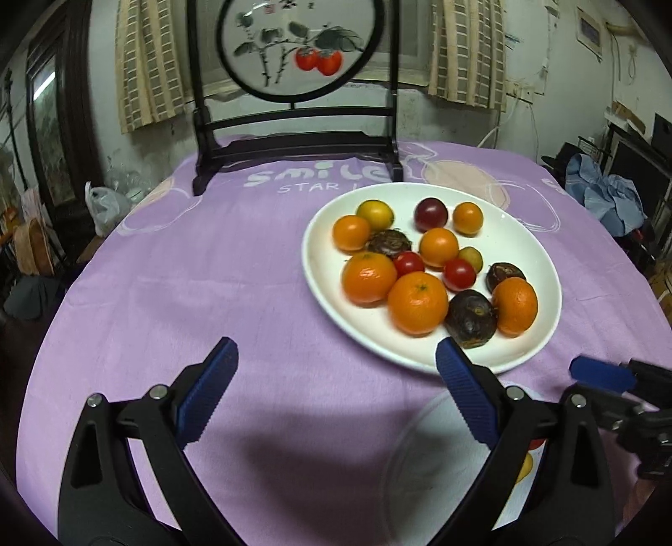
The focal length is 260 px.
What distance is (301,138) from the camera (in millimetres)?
412

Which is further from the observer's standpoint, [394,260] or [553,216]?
[553,216]

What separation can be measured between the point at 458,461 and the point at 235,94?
118.0 cm

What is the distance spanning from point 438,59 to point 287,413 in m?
1.036

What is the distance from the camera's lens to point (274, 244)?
270 millimetres

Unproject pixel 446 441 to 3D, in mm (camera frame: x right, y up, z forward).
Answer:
(71, -113, 128)

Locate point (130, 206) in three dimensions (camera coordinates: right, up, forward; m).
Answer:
(-0.867, 0.255, 0.812)

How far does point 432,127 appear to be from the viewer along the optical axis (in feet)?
3.032

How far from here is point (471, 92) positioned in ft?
2.160

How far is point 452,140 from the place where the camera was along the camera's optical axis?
954mm

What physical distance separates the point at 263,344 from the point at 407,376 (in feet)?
0.354

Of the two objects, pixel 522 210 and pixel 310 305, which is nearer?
pixel 310 305

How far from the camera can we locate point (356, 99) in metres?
0.866

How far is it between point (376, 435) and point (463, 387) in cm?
8.4

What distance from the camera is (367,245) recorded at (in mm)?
241

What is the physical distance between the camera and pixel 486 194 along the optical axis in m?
0.354

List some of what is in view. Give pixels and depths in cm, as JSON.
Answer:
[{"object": "black-framed round painted screen", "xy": [294, 46], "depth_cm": 29.1}, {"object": "large white plate", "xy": [534, 252], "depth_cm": 22.0}, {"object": "purple cloth", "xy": [189, 273], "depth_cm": 23.7}, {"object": "smaller white plate", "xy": [441, 471], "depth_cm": 11.3}]

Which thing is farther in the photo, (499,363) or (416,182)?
(416,182)
